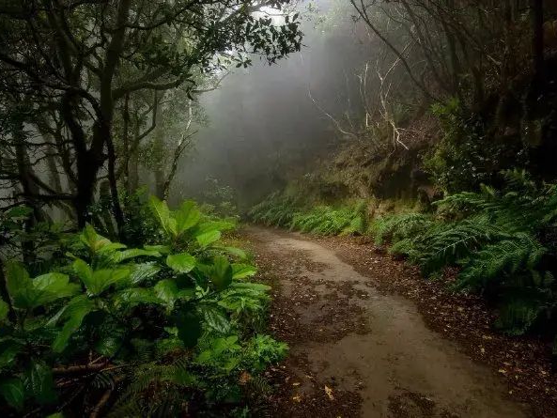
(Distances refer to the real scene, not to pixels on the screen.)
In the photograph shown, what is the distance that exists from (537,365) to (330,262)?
15.8 feet

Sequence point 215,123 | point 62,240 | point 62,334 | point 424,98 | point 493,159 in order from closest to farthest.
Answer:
point 62,334 < point 62,240 < point 493,159 < point 424,98 < point 215,123

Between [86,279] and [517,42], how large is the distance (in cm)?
905

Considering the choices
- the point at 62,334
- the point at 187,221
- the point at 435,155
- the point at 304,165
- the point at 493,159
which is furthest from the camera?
the point at 304,165

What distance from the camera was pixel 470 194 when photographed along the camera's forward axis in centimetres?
637

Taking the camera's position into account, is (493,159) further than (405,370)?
Yes

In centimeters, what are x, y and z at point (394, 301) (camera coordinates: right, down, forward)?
(202, 163, 557)

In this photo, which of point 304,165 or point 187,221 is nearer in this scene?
point 187,221

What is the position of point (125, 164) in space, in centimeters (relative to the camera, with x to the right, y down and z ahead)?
(-272, -79, 571)

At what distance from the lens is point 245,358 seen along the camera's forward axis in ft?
11.9

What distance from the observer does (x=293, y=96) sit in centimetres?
2378

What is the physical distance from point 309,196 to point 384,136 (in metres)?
5.45

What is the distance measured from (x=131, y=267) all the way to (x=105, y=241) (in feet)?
1.24

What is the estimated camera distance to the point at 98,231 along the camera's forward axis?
391 centimetres

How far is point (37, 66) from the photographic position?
3304 mm

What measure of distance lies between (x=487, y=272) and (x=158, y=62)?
5.26 meters

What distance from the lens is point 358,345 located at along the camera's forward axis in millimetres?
4350

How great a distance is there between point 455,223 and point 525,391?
149 inches

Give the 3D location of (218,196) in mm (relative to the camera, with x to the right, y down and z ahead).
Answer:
(-4435, -906, 23639)

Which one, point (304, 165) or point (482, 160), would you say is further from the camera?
point (304, 165)

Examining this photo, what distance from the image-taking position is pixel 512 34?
6.44 meters

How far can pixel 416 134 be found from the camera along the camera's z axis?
11.0 meters

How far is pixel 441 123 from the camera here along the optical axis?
29.2 feet
